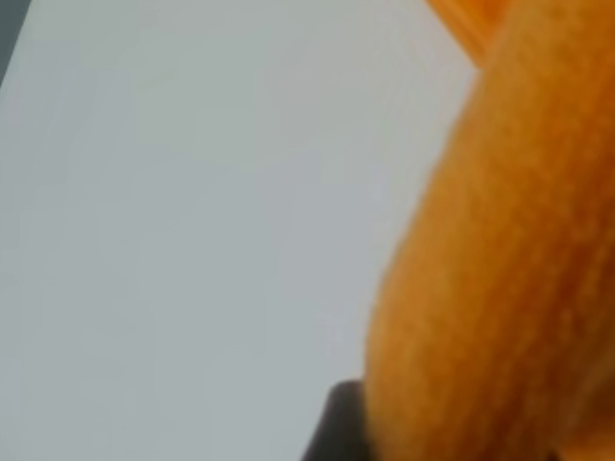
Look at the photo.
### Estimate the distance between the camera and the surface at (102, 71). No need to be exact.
14 inches

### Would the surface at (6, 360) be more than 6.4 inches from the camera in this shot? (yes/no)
yes

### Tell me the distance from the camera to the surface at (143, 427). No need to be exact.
14 inches

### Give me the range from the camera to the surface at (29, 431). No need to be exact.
15 inches

